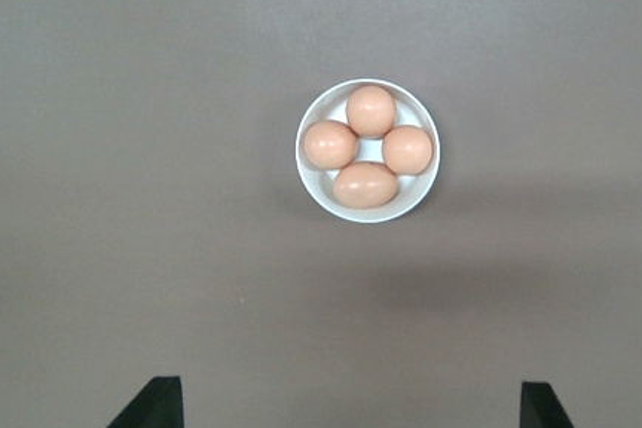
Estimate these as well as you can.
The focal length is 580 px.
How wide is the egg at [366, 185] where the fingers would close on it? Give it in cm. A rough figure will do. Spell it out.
five centimetres
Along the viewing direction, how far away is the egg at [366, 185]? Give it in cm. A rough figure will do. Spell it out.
forty-eight centimetres
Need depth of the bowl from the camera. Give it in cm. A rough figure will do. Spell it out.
forty-nine centimetres
